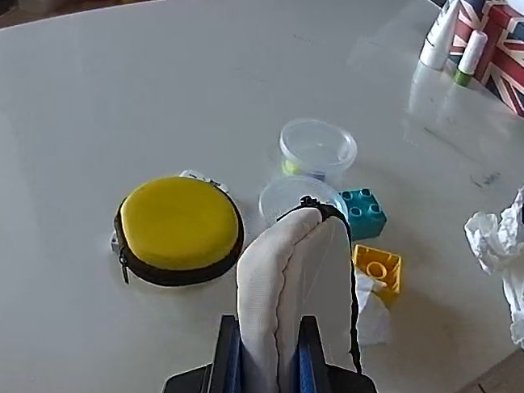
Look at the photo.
> Moving the round yellow pouch away from the photo's centre by pushing: which side is the pusher on, right or left?
right
> If every pixel's x were replaced by width minus x, which side would the round yellow pouch land on, right or left?
right
